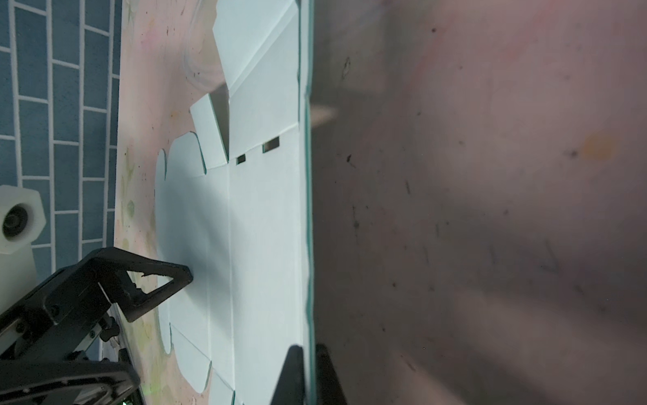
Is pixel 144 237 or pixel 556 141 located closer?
pixel 556 141

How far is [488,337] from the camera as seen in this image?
87 millimetres

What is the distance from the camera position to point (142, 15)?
1.115ft

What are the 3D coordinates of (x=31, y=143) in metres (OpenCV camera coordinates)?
(-0.501, -0.095, 0.437)

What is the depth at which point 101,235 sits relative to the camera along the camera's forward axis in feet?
1.825

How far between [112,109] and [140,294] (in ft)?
1.426

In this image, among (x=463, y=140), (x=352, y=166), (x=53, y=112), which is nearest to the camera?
(x=463, y=140)

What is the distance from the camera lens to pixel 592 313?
0.072m

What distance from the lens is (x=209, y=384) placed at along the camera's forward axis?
0.220 meters

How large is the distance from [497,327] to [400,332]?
0.033 m

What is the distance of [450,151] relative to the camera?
93 millimetres

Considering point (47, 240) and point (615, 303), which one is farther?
point (47, 240)

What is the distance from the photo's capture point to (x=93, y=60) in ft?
1.517

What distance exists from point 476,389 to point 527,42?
0.096m

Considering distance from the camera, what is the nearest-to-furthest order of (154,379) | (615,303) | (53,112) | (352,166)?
(615,303), (352,166), (154,379), (53,112)

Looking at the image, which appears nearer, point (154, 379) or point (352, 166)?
point (352, 166)

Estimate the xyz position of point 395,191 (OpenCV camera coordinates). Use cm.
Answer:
(2.7, -0.4, 10.6)

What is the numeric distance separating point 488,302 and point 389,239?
0.116 ft

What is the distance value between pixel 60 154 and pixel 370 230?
0.618 m

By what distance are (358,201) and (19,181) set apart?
0.633 m

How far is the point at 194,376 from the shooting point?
240 millimetres

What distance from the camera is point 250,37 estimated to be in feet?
0.515

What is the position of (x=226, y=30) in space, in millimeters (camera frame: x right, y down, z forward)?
(-66, -108, 181)
